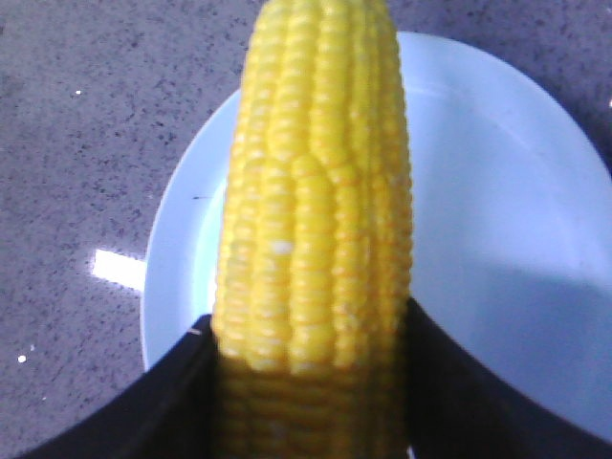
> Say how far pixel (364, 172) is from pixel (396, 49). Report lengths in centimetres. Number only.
3.7
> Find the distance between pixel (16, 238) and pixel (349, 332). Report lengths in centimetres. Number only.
30.6
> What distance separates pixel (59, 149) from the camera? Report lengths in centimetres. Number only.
30.6
